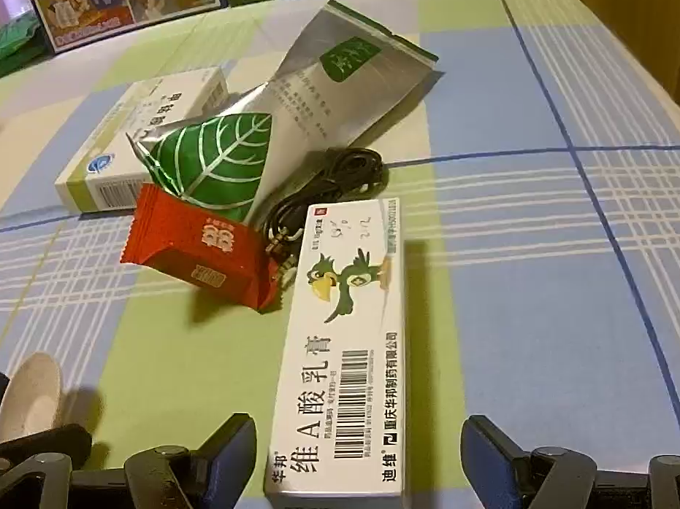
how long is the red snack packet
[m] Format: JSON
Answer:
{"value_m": 0.066}
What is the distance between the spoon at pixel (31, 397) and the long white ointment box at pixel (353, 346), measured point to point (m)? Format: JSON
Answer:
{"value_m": 0.132}
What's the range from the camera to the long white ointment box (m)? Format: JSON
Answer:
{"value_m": 0.172}
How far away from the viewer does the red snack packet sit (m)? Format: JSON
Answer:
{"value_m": 0.211}
